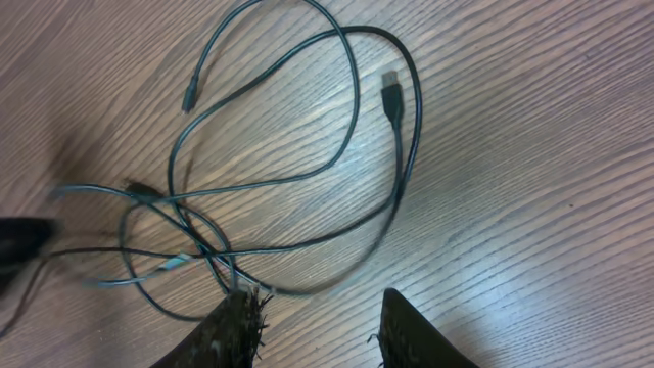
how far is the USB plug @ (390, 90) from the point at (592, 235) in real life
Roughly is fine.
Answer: 211 millimetres
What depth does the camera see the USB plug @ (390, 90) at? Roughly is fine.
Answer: 284 millimetres
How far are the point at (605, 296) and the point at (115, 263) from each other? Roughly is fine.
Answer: 498 millimetres
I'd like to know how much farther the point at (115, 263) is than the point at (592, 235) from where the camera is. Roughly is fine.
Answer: 104 millimetres
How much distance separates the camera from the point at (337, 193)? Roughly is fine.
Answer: 314 millimetres
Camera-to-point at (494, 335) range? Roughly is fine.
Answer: 314 millimetres
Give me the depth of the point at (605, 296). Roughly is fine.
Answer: 288 millimetres
